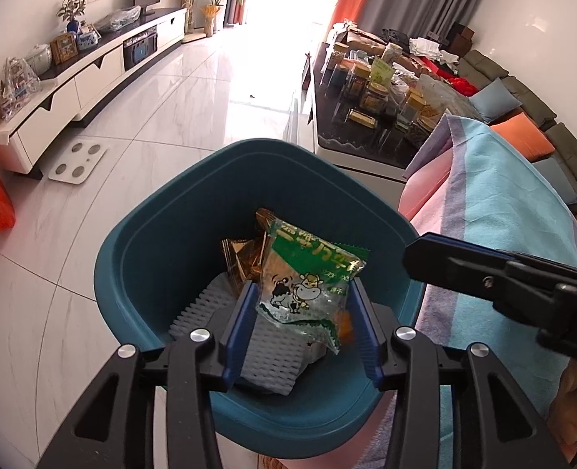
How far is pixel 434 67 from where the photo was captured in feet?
5.538

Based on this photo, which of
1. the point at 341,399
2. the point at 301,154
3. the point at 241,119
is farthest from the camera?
the point at 241,119

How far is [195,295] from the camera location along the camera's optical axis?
0.710 ft

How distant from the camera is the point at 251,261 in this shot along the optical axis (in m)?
0.227

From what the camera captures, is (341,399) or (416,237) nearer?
(341,399)

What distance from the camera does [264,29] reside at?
245.3 cm

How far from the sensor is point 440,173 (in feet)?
1.064

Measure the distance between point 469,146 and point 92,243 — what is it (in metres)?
1.054

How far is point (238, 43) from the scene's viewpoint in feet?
6.649

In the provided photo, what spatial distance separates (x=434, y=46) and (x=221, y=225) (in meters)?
2.926

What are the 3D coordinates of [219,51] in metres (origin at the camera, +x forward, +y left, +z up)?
(1.836, 0.660, 1.643)

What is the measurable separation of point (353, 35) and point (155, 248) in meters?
2.325

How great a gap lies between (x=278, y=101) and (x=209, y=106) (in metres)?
0.456

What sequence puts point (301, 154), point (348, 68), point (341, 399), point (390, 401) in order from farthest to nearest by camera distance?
point (348, 68) > point (301, 154) > point (341, 399) > point (390, 401)

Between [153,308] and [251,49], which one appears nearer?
[153,308]

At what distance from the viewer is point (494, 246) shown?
128 millimetres

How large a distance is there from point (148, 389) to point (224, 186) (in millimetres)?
162

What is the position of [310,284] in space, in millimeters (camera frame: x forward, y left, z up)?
(108, -10, -21)

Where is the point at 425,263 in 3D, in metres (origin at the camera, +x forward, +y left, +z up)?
(0.087, -0.051, -0.012)

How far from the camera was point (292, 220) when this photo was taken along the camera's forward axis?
231 mm

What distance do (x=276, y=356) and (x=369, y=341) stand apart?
14.6 cm

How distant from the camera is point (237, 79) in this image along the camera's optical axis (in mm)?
1568

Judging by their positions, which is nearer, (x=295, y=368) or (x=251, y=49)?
(x=295, y=368)
